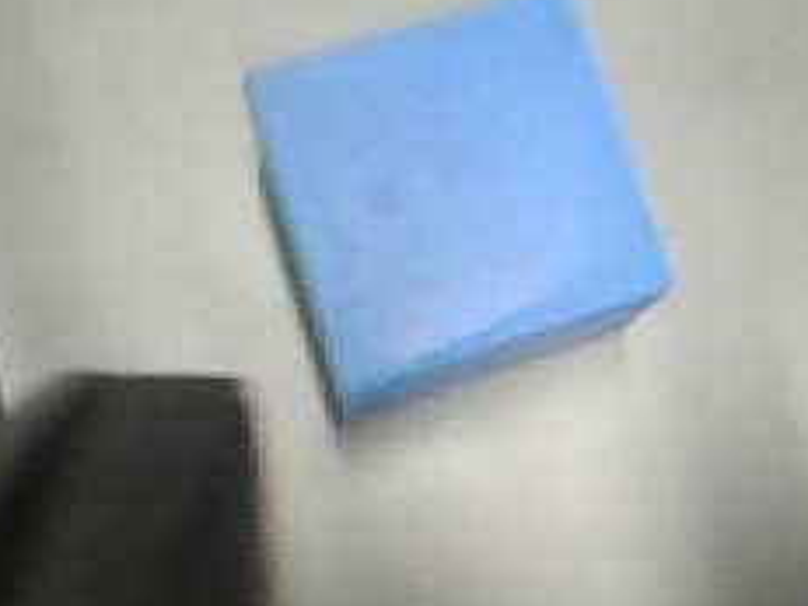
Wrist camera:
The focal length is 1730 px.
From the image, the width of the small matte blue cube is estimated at 36 millimetres.
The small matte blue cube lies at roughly 176 millimetres from the camera.
